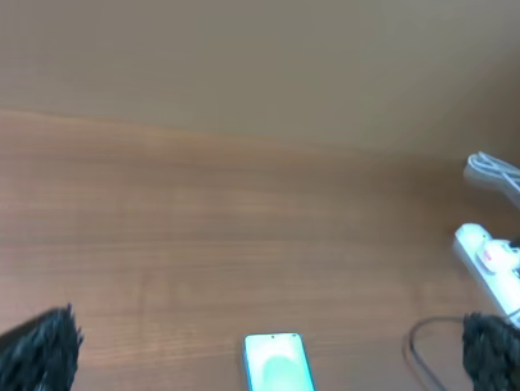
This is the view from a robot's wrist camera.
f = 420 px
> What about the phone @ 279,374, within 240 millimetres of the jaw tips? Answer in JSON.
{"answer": false}
